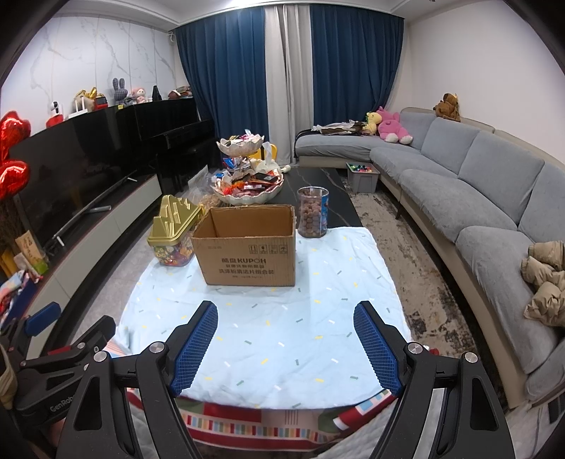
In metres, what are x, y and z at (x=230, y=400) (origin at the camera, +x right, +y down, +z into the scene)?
(-0.100, 0.284, 0.308)

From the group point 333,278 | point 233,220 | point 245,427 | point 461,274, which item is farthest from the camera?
point 461,274

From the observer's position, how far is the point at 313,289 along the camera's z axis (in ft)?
1.71

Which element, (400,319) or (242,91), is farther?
(242,91)

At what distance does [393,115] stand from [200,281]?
288.9cm

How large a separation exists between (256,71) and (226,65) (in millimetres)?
422

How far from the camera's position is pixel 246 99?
7.517 ft

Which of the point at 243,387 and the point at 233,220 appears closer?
the point at 243,387

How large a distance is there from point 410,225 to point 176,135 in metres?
2.19

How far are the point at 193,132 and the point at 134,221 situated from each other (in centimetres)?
124.0

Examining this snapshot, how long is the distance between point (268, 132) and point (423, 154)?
1882 mm

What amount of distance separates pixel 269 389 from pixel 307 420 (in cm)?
15.7

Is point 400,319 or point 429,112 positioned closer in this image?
point 400,319

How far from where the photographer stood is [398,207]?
1499mm

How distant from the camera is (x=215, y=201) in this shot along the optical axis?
92.2 centimetres

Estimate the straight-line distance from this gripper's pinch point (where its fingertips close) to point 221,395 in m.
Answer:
0.33

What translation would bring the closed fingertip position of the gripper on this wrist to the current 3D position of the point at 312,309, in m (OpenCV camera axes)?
(0.058, 0.114, 0.345)

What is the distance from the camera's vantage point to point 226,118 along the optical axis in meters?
2.45

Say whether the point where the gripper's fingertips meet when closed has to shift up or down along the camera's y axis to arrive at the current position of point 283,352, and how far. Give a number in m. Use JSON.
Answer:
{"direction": "down", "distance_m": 0.180}

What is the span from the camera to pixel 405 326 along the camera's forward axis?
0.41m

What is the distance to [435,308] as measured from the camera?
2.816ft

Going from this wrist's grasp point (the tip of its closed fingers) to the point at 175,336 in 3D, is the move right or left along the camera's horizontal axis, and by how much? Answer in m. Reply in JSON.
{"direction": "left", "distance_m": 0.048}

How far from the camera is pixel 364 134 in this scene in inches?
87.70

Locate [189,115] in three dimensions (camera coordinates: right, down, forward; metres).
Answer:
(-1.301, -1.722, 2.370)

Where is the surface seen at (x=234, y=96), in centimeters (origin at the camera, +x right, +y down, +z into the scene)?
(-65.7, -186.8, 227.6)

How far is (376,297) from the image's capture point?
1.578 ft

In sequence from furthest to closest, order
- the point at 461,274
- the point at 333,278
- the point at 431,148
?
the point at 431,148 > the point at 461,274 > the point at 333,278
